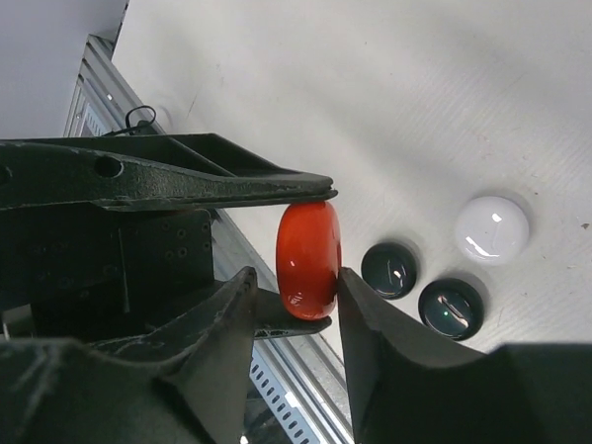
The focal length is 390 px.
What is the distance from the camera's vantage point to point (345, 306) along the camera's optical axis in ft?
0.402

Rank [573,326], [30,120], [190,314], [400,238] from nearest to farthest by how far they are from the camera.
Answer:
[190,314], [573,326], [400,238], [30,120]

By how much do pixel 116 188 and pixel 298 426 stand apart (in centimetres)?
37.8

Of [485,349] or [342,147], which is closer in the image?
[485,349]

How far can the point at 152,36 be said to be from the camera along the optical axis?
517 millimetres

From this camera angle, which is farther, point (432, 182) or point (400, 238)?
point (400, 238)

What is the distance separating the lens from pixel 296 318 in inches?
6.29

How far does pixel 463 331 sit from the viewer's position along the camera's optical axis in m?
0.281

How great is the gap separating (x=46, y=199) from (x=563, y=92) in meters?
0.295

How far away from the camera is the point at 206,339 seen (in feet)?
0.252

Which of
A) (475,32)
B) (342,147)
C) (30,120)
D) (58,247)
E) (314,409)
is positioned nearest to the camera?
(58,247)

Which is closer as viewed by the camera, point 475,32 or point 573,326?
point 573,326

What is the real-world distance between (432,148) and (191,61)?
0.323 m

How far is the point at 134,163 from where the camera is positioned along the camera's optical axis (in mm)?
137

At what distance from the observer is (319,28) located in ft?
1.169

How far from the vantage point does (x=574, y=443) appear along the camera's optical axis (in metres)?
0.029

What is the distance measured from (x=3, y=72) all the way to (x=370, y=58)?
23.05 inches

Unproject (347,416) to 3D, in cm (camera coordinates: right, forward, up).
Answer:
(5.1, 38.0, -19.5)

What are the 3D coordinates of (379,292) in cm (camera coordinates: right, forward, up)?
(7.0, 32.3, -5.9)

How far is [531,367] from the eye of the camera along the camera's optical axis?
3.2 centimetres

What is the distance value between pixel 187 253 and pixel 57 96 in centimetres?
63.9

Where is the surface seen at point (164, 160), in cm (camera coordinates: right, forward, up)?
(-5.7, 16.8, 2.7)

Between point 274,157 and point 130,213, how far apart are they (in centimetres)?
24.8
